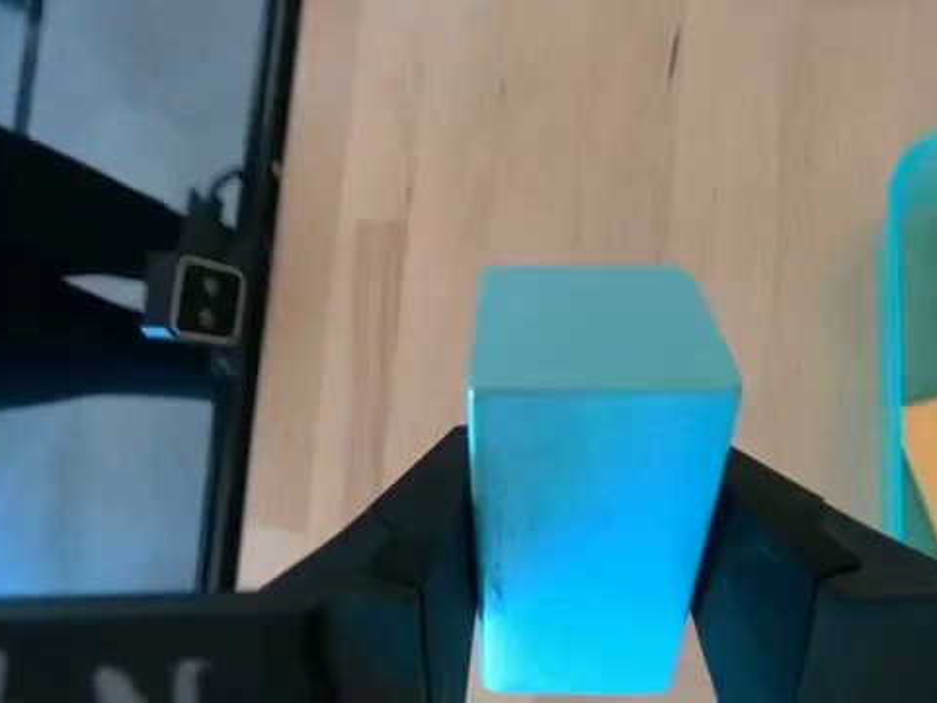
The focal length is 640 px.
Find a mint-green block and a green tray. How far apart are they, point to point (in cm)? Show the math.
Mint-green block: pixel (604, 469), depth ≈ 7.7 cm
Green tray: pixel (898, 352), depth ≈ 21.1 cm
Difference across the image ≈ 12.2 cm
Depth difference = 21.1 - 7.7 = 13.4 cm
Distance = √(difference across the image² + depth difference²) = √(12.2² + 13.4²) = 18.1 cm
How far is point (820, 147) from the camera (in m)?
0.280
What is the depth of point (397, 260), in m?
0.352
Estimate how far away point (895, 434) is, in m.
0.204
